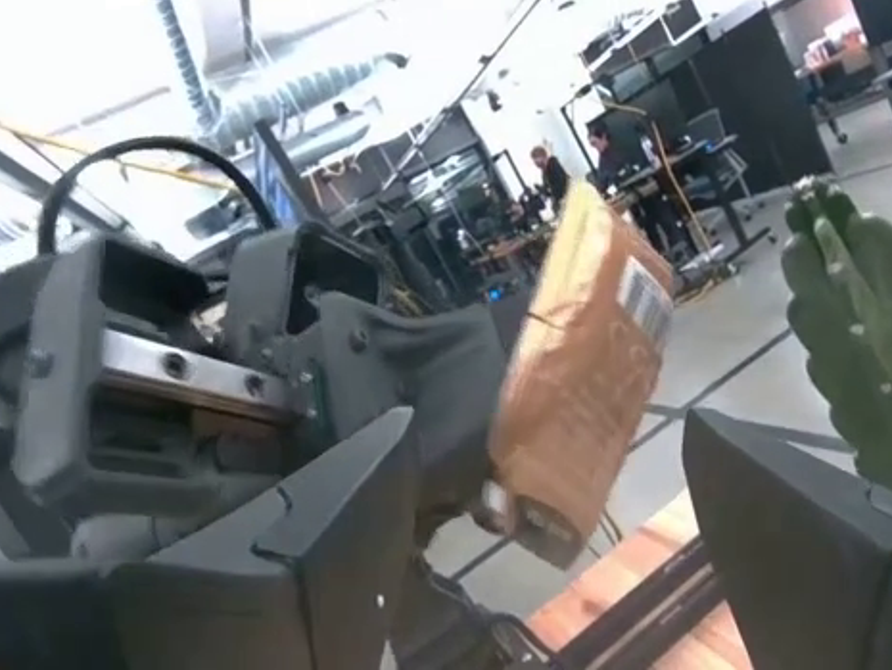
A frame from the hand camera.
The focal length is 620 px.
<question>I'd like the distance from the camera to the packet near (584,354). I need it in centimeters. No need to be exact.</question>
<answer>13 cm.</answer>
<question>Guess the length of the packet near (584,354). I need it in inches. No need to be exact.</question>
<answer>3 in.</answer>
